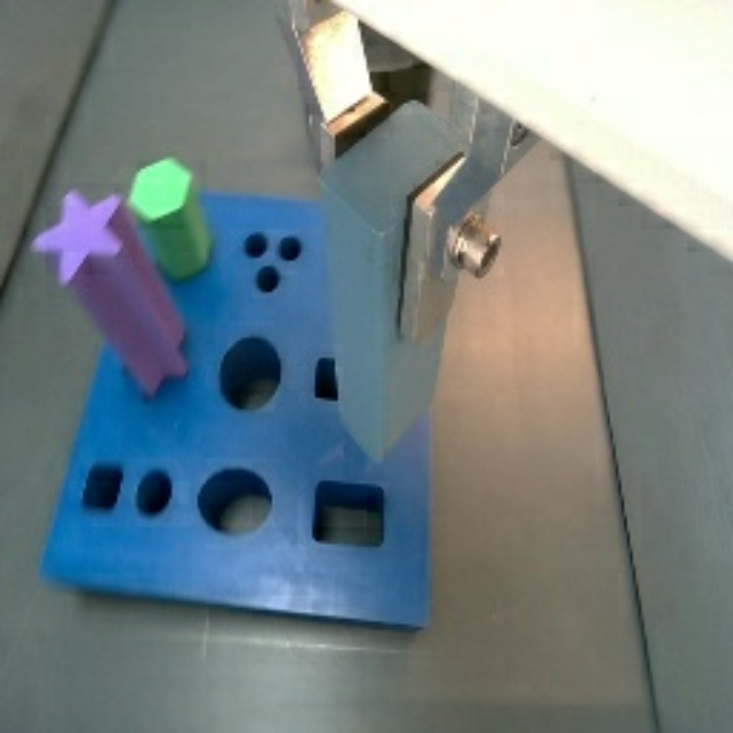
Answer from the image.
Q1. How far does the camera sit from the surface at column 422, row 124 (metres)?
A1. From the viewpoint of this photo, the surface at column 422, row 124 is 0.138 metres away.

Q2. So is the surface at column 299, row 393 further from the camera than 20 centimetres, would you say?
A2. Yes.

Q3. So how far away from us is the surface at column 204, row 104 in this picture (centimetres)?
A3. Seen from the camera, the surface at column 204, row 104 lies at a depth of 47.0 centimetres.

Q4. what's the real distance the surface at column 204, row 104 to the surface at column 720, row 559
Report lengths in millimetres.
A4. Taking depth into account, the surface at column 204, row 104 and the surface at column 720, row 559 are 526 millimetres apart.

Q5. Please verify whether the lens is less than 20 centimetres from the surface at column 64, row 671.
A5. No.

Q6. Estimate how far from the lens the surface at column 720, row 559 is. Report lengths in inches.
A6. The surface at column 720, row 559 lies at roughly 10.9 inches from the camera.

